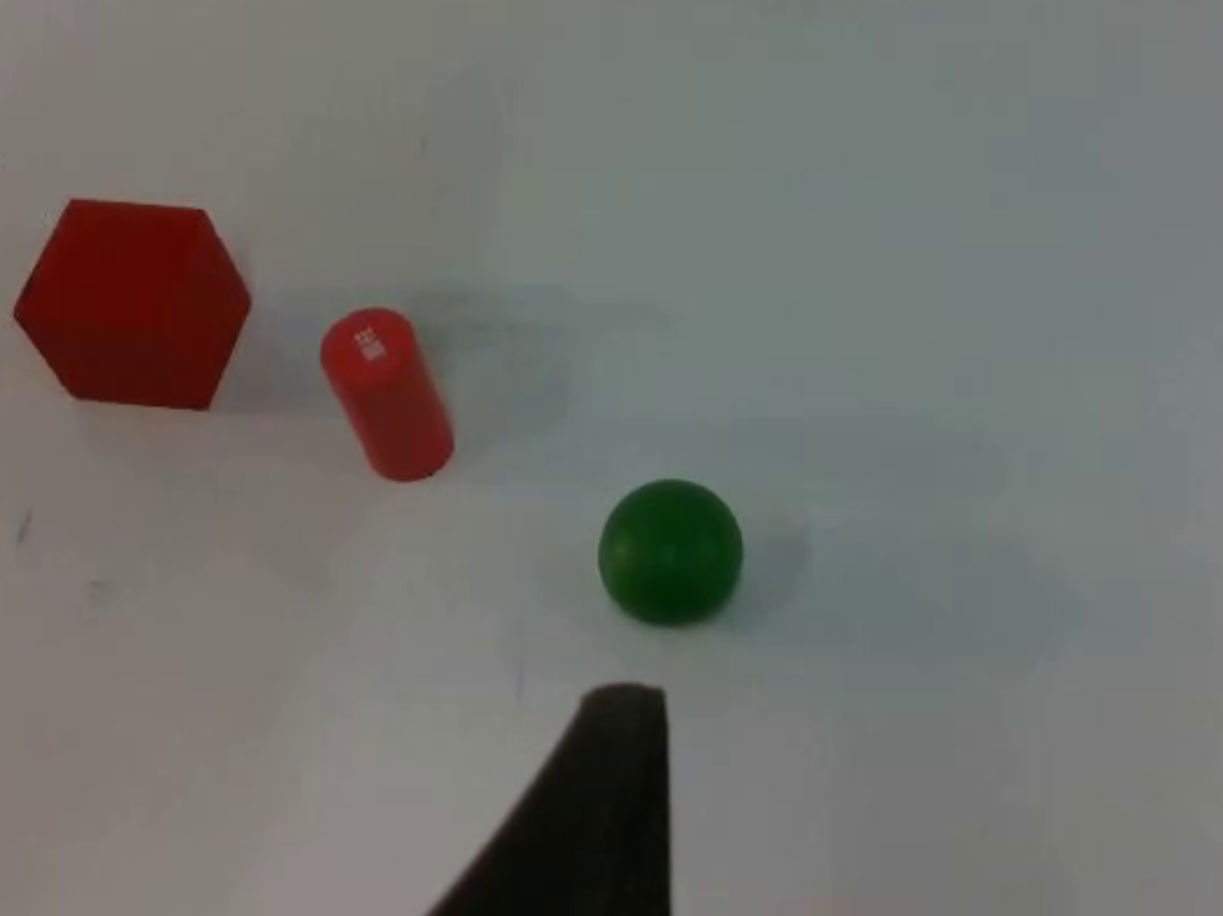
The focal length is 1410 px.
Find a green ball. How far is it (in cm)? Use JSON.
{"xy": [670, 549], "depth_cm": 41.0}
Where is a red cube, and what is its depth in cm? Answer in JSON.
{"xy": [129, 301], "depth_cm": 45.3}
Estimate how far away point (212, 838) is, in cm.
40.3
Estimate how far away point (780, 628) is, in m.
0.43
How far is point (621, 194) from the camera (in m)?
0.54
